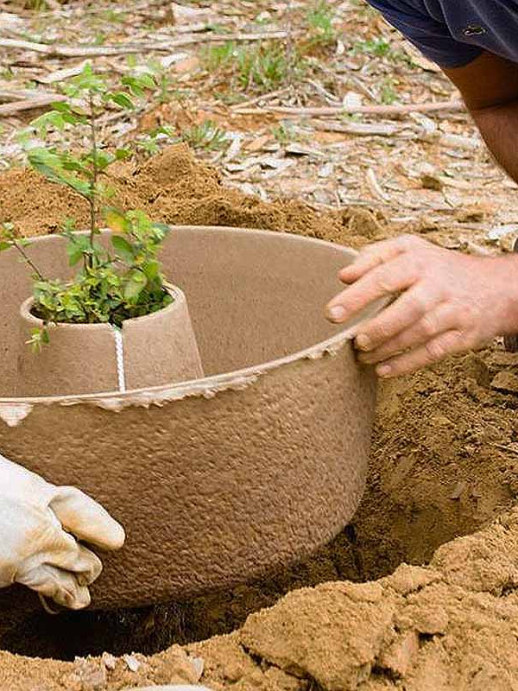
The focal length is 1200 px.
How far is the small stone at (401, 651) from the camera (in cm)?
182.1
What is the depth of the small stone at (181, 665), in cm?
183.5
